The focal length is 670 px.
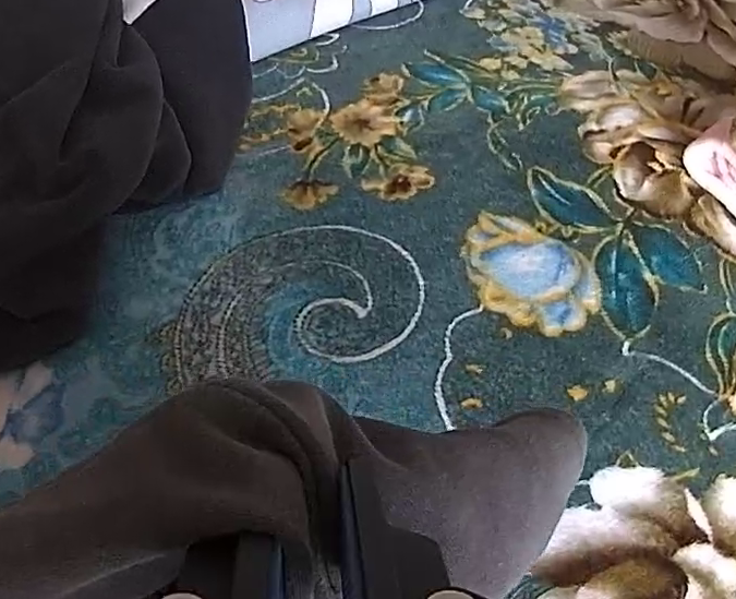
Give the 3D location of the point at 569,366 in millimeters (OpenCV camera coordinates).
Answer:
(107, 35, 343)

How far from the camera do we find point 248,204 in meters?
0.400

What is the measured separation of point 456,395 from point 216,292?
14.2 centimetres

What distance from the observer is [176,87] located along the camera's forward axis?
0.394 meters

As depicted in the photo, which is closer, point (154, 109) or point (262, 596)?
point (262, 596)

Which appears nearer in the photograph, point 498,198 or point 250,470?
point 250,470

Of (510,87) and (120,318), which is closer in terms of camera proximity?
(120,318)

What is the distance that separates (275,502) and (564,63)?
46.3cm

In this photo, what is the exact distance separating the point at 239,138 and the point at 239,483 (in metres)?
0.349

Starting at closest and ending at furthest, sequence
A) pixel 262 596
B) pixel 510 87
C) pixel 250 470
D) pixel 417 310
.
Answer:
pixel 262 596 → pixel 250 470 → pixel 417 310 → pixel 510 87

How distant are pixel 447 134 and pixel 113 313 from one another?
23.9 cm

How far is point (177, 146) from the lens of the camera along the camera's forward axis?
0.374 meters

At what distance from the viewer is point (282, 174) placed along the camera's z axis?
0.415m

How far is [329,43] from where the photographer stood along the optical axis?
48.3 cm

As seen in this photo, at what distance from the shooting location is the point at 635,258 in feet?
1.253

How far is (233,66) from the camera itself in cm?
42.6

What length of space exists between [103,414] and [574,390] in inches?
9.61

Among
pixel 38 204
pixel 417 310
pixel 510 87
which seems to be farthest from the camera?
pixel 510 87

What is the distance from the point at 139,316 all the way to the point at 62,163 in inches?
3.72

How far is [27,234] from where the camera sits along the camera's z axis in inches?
12.22

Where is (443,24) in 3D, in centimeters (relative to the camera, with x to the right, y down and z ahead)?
(6.3, -21.7, 50.0)

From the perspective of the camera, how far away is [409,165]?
1.365 ft

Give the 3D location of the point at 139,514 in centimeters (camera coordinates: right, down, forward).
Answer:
(-3.9, 3.7, 10.7)
